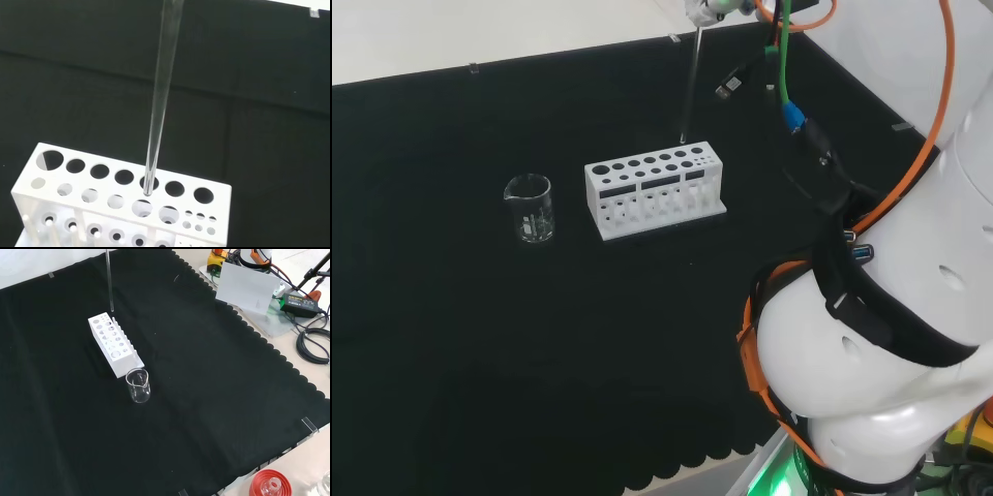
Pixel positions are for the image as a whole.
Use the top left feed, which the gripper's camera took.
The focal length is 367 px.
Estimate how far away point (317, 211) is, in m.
0.50
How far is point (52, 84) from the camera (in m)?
0.64
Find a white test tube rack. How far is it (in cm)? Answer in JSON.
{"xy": [125, 215], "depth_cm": 38.1}
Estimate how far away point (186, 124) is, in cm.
59.4
